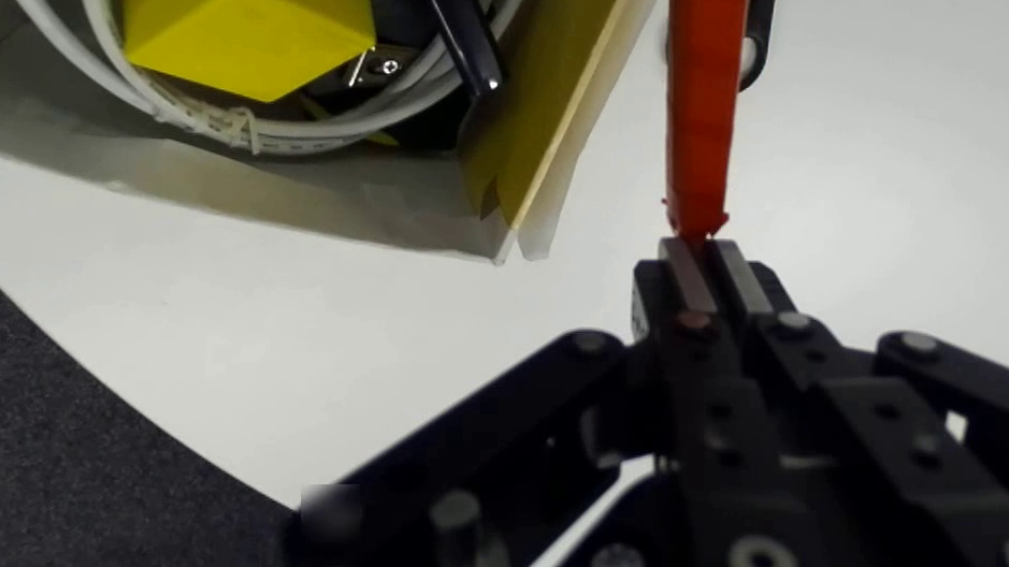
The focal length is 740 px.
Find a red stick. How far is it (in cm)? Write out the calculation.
Pixel: (714, 5)
Edges: (670, 24), (745, 30)
Apparent size = √((745 − 670)² + (30 − 24)²) = 75 px
True size ≈ 1.4 cm
Distance = focal length × true size / apparent size = 740 × 1.4 / 75 = 13.8 cm
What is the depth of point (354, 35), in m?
0.217
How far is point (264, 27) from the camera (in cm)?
20.2
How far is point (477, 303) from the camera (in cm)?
38.5
